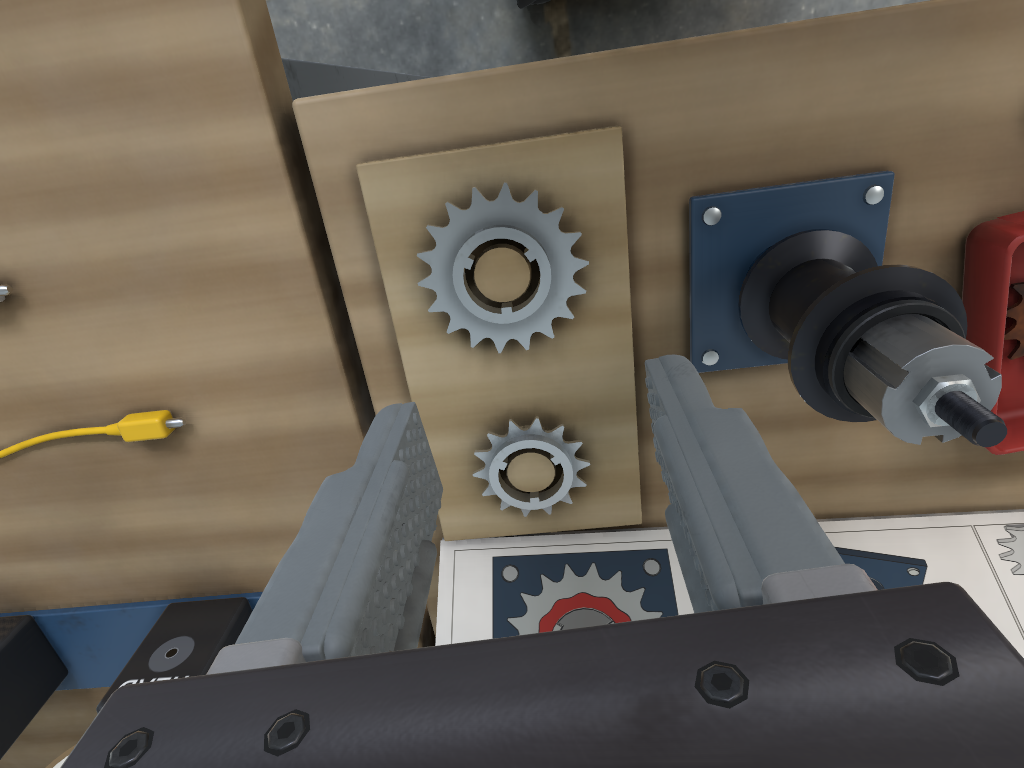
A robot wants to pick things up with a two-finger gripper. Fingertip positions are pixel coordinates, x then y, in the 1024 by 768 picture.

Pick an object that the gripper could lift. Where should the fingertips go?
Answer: [[454, 454], [605, 452]]

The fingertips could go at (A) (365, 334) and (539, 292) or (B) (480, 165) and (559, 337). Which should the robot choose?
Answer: B

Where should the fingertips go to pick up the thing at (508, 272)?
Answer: [[408, 254], [596, 278]]

